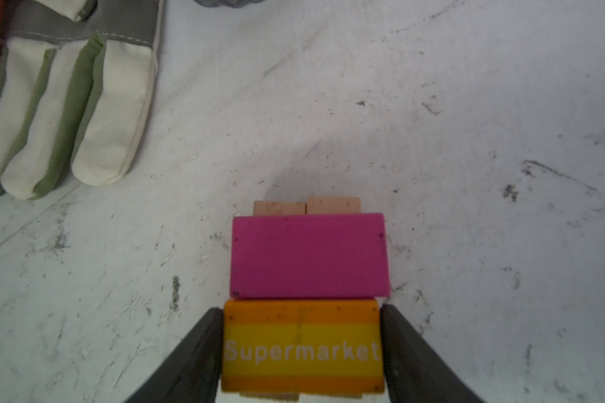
Prompt: Straight-line from the fingertips, is the magenta painted wooden block seen at (299, 256) further than 4 cm away? (Y/N)
Response: N.

Prompt: Answer down or up: on screen, which way is the orange block seen at (296, 346) from the magenta painted wooden block seen at (299, 256)?
Response: Down.

